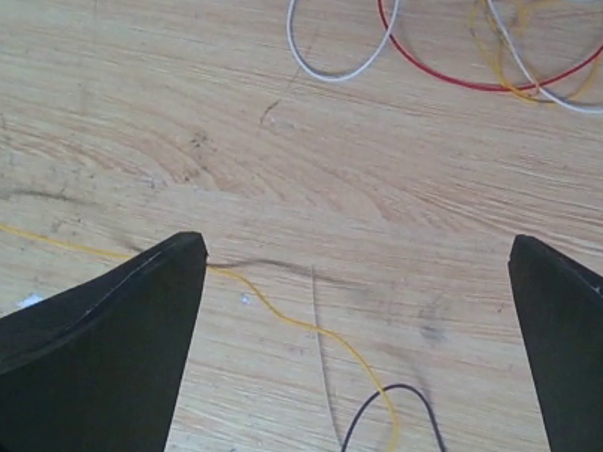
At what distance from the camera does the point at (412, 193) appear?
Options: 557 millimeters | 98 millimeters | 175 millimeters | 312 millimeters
312 millimeters
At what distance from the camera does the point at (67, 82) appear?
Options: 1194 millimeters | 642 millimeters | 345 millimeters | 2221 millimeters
345 millimeters
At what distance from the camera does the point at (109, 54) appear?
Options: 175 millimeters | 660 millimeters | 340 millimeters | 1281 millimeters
340 millimeters
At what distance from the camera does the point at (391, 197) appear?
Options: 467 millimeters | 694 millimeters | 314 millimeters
314 millimeters
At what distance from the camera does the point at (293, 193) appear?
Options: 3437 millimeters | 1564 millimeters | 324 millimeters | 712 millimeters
324 millimeters
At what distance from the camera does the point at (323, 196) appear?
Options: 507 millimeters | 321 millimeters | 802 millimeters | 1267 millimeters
321 millimeters
